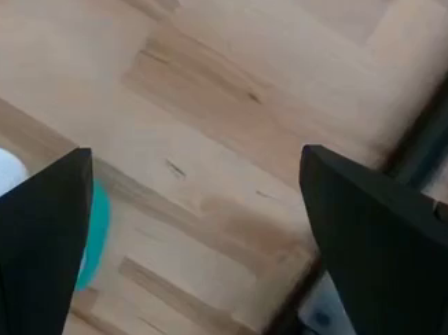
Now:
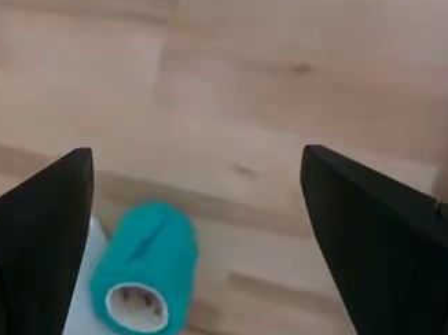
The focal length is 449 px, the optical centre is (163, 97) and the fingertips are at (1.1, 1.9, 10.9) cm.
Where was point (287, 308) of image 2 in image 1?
[162, 303]
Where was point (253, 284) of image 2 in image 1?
[139, 273]
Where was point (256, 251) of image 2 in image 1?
[156, 244]
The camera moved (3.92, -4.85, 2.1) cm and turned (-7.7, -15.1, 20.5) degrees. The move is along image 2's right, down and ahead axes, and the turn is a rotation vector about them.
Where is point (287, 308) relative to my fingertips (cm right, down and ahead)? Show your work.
Match in image 1: (162, 303)
Lens distortion: small
Corrected for the turn = (162, 303) rotated by (7.7, 15.1, -20.5) degrees = (341, 210)
Shift in y = 210 - 308 = -98 px
Pixels from centre = 210 - 97 = 113 px
Depth = (focal length * move down - pixels from centre * move ahead) / shift = (449 * (-4.85) - 113 * 2.1) / (-98) = (-2177.65 - 237.3) / (-98) = -2414.95 / (-98) = 24.6 cm
Right of the camera = (x - centre x) * depth / focal length = (287 - 163) * 24.6 / 449 = 6.8 cm
Down from the camera = (y - centre y) * depth / focal length = (308 - 97) * 24.6 / 449 = 11.6 cm
Offset = (right, down, depth) - fingertips = (6.8, 11.6, 24.6) - (1.1, 1.9, 10.9) = (5.7, 9.7, 13.7) cm
If I closed now, would that point be between the fingertips? no
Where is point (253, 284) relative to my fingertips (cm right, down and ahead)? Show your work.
Match in image 1: (139, 273)
Lens distortion: small
Corrected for the turn = (139, 273) rotated by (7.7, 15.1, -20.5) degrees = (308, 189)
Shift in y = 189 - 284 = -95 px
Pixels from centre = 189 - 97 = 92 px
Depth = (focal length * move down - pixels from centre * move ahead) / shift = (449 * (-4.85) - 92 * 2.1) / (-95) = (-2177.65 - 193.2) / (-95) = -2370.85 / (-95) = 25.0 cm
Right of the camera = (x - centre x) * depth / focal length = (253 - 163) * 25.0 / 449 = 5.0 cm
Down from the camera = (y - centre y) * depth / focal length = (284 - 97) * 25.0 / 449 = 10.4 cm
Offset = (right, down, depth) - fingertips = (5.0, 10.4, 25.0) - (1.1, 1.9, 10.9) = (3.9, 8.5, 14.1) cm
If I closed now, would that point be between the fingertips? no
